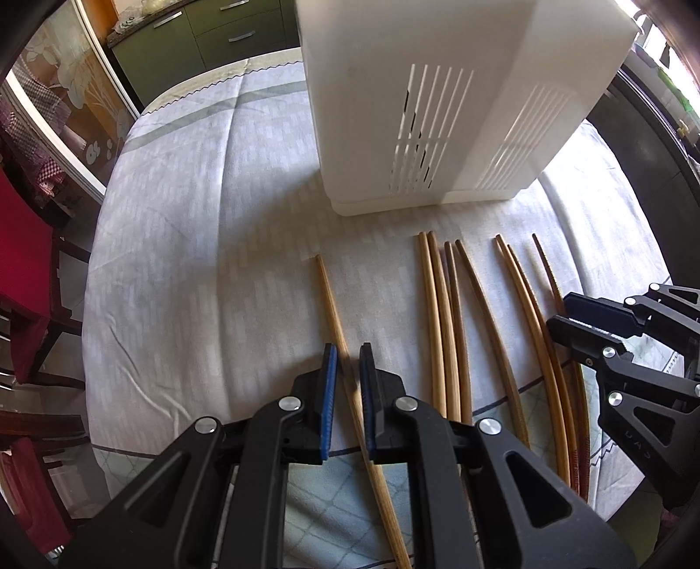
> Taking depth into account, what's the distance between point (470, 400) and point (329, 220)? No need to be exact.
0.13 m
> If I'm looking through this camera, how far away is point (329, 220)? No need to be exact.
0.15 m
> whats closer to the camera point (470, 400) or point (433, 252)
Point (470, 400)
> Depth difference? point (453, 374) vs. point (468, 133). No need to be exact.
0.03 m
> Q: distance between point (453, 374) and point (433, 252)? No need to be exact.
0.07 m
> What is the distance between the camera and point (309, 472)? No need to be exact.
0.11 m
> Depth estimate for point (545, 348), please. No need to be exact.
0.13 m
